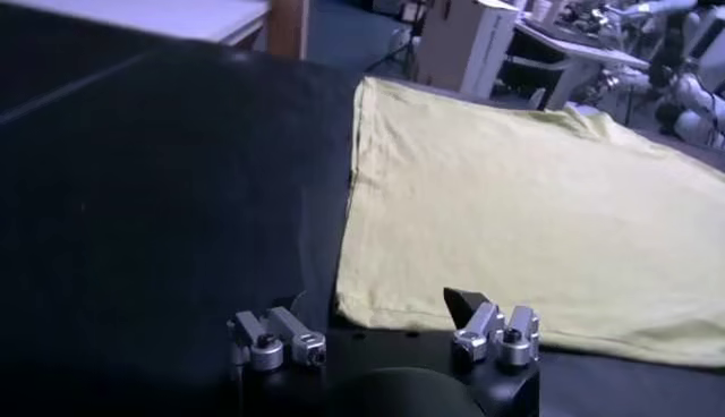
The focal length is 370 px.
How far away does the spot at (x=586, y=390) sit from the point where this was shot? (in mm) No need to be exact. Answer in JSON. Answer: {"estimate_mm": 237}
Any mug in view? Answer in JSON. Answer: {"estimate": false}
